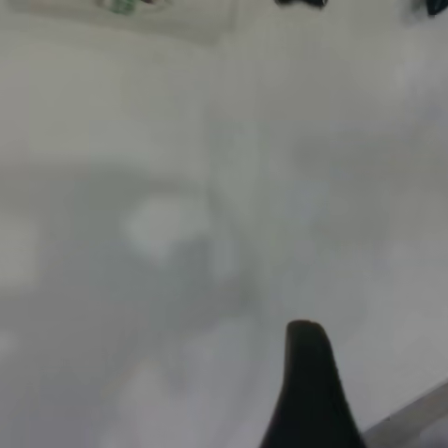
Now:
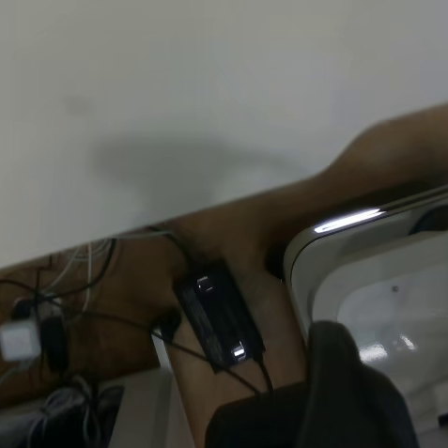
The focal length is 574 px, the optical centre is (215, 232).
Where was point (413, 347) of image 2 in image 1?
out of view
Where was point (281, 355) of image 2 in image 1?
out of view
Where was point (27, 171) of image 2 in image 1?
out of view
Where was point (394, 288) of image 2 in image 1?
out of view
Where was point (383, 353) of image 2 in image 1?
out of view
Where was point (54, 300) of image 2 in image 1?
out of view
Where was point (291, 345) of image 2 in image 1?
out of view
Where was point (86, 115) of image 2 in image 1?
out of view
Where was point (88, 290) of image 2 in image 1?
out of view
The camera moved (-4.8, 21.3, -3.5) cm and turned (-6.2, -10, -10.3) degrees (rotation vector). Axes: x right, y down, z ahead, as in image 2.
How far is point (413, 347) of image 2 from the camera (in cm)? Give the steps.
In image 1: out of view, so can't triangulate
Estimated depth ≈ 86.8 cm
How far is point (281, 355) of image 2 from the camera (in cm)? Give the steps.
In image 1: out of view, so can't triangulate
Estimated depth ≈ 149.4 cm
